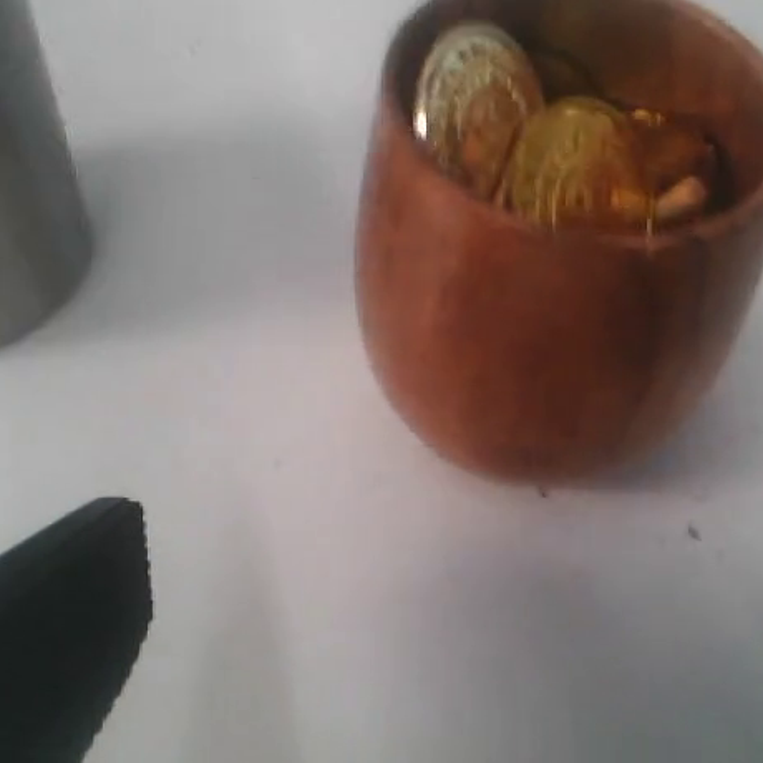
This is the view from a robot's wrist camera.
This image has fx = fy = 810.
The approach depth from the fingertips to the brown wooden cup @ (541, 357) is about 1.2 cm.
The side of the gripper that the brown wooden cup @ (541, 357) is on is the right.
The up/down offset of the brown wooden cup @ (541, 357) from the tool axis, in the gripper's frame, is 2.5 cm up.
